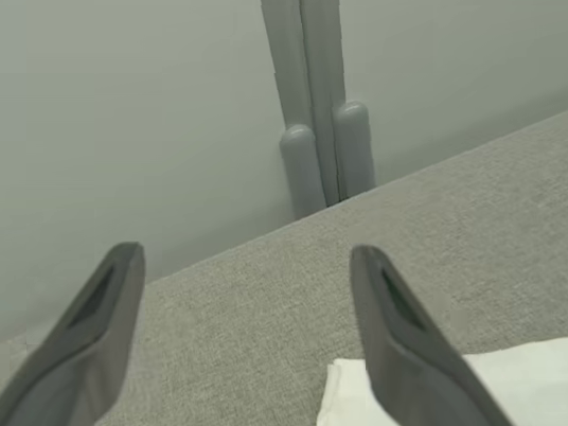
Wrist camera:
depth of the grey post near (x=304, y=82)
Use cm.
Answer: 56.0
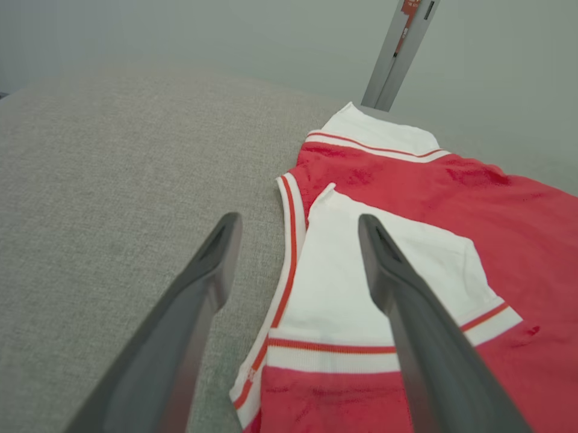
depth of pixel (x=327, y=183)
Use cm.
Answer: 23.2
